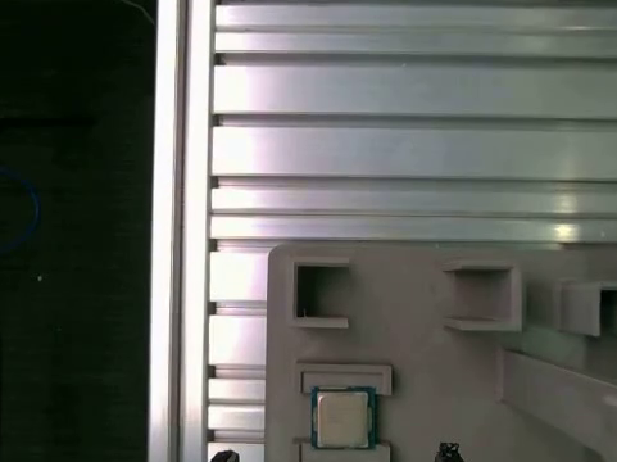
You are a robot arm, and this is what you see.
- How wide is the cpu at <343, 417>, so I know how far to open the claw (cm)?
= 3.9
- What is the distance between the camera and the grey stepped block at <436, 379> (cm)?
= 31.2
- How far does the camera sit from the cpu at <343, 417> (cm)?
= 29.8
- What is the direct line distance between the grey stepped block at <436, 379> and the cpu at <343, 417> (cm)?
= 6.3
